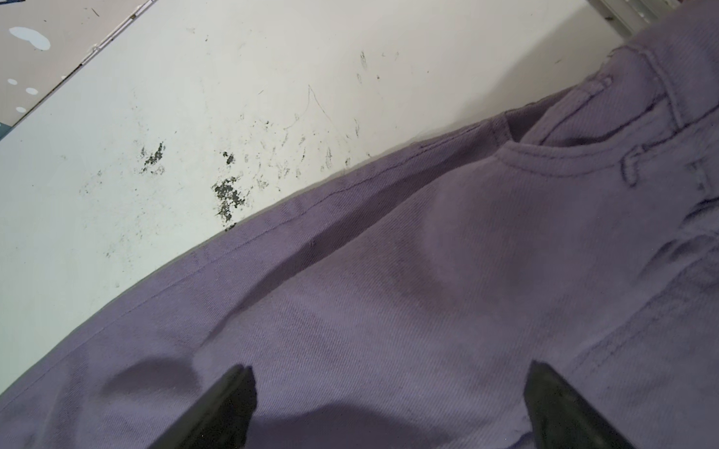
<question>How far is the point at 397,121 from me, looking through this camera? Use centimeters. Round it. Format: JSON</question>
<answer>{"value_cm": 22}</answer>
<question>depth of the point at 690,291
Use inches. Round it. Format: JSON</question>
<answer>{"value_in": 6}</answer>
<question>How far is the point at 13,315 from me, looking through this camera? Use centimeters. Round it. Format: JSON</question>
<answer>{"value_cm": 34}</answer>
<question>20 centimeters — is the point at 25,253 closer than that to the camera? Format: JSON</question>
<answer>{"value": false}</answer>
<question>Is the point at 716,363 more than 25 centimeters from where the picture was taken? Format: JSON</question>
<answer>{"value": false}</answer>
